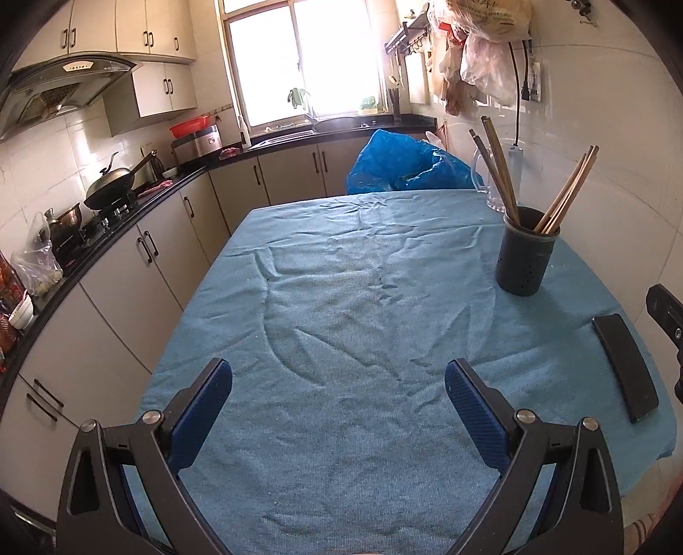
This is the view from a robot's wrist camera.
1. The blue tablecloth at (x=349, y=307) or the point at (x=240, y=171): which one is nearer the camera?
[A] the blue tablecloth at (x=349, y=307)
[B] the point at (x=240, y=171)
A
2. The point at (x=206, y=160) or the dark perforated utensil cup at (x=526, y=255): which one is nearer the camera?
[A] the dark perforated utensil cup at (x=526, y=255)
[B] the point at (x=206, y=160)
A
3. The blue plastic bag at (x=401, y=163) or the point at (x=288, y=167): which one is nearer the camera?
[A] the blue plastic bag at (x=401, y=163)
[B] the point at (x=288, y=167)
A
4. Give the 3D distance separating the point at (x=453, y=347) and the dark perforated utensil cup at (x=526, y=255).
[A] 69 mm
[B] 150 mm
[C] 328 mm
B
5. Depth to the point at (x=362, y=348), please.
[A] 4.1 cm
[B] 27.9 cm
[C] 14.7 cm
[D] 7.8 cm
B
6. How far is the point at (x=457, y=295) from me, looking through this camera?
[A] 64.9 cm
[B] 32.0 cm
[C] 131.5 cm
B
